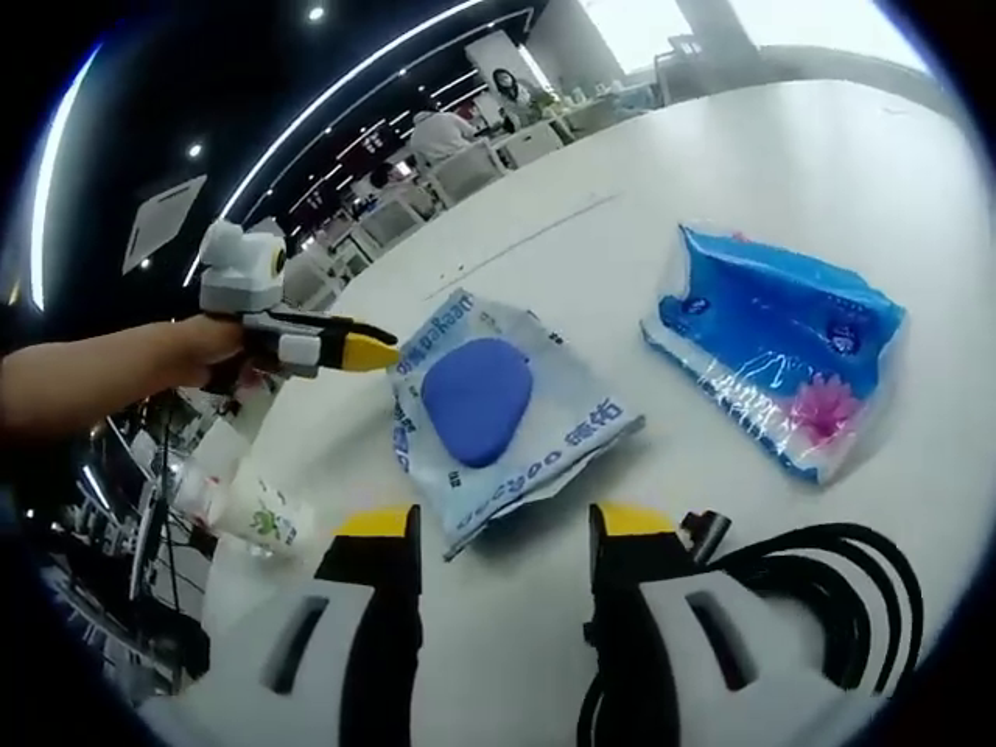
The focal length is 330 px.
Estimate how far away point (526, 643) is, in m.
0.097
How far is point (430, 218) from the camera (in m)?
2.205
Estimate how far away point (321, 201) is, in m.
2.807
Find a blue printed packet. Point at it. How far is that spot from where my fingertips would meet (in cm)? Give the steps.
Where the fingertips would meet: pixel (531, 501), depth ≈ 12.8 cm
Blue printed packet: pixel (576, 419), depth ≈ 15.3 cm
Forward = object depth − fingertip depth = 15.3 − 12.8 = 2.5 cm
Right of the fingertips ≈ 2.3 cm
Down from the fingertips ≈ -3.0 cm
Total distance = √(forward² + right² + down²) = √(2.5² + 2.3² + (-3.0)²) = 4.5 cm
